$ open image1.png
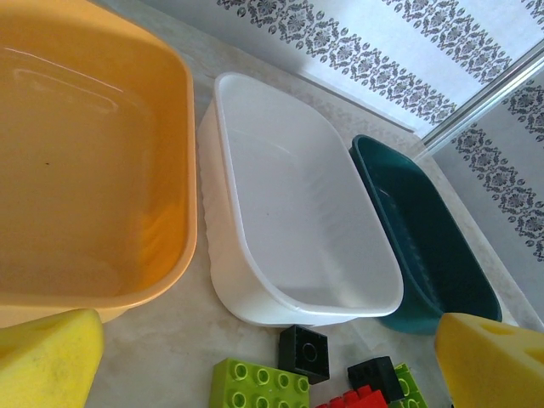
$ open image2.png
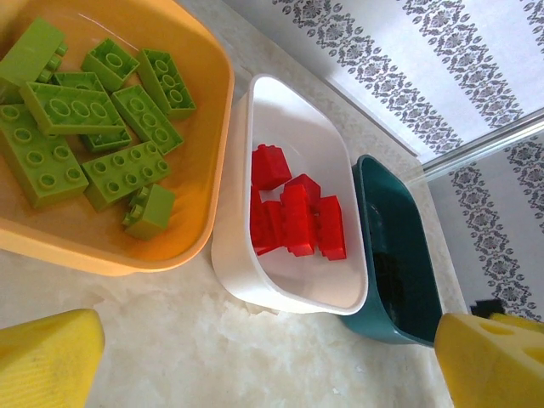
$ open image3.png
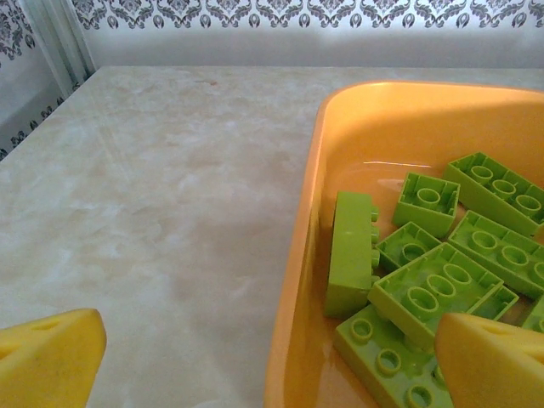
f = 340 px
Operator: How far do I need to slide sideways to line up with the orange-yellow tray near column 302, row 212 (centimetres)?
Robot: I'd say 1.4 cm right.
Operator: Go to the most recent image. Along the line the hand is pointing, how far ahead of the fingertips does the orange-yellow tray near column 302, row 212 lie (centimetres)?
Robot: About 5.5 cm.
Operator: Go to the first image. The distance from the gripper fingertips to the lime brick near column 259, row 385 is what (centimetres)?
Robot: About 13.6 cm from the lime brick near column 259, row 385.
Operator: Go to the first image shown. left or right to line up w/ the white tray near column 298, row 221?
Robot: My answer: right.
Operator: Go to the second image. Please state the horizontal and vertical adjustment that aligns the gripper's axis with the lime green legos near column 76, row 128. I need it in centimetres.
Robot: Translate 12.6 cm left and 2.3 cm up.
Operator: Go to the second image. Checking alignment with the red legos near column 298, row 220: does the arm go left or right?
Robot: Right, judging by the image.
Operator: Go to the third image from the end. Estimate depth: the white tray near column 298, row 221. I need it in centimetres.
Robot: Roughly 35.2 cm.
